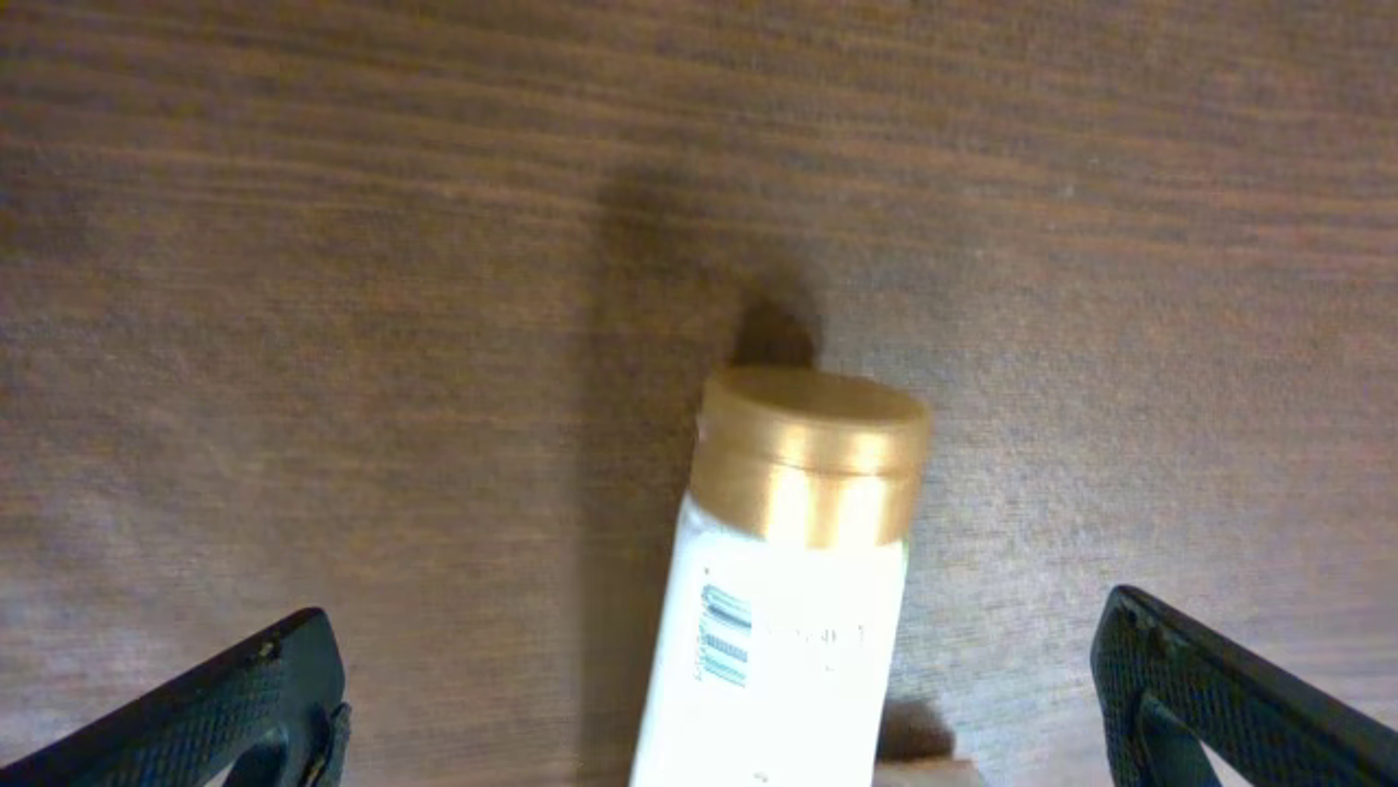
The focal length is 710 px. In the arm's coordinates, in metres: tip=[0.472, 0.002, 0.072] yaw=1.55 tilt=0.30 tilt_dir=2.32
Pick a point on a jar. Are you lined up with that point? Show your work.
Jar: pixel (789, 565)
Where the gripper would land: (625, 454)
Error right in the image ≈ 0.026 m
Error up in the image ≈ -0.009 m
Image right, in the arm's axes = (cos(yaw), sin(yaw)) = (cos(1.55), sin(1.55)) = (0.021, 1.000)
Image up, in the arm's axes = (-sin(yaw), cos(yaw)) = (-1.000, 0.021)
Move = error right × image right + error up × image up = 0.026 × (0.021, 1.000) + (-0.009) × (-1.000, 0.021) = (0.010, 0.026) m
Goal = tip + move = (0.472, 0.002) + (0.010, 0.026) = (0.482, 0.028) m
Length of the move = √(0.010² + 0.026²) = 0.028 m
Lined up (within 0.02 m)? 0.028 ≥ 0.02, so no
